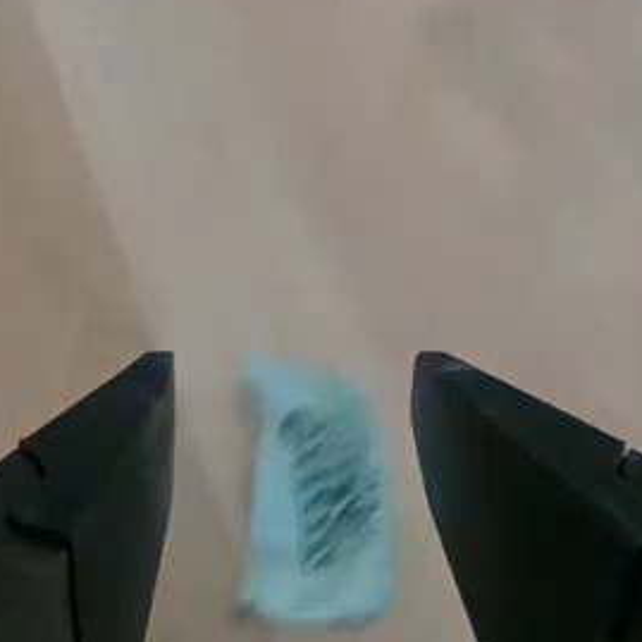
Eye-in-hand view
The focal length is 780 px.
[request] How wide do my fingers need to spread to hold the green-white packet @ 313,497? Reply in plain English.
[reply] From the image, the width of the green-white packet @ 313,497 is estimated at 2.9cm.
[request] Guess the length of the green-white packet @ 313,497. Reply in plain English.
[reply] Physically, the green-white packet @ 313,497 is about 5.2cm in length.
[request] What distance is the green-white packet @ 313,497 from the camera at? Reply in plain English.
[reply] Seen from the camera, the green-white packet @ 313,497 lies at a depth of 16.3cm.
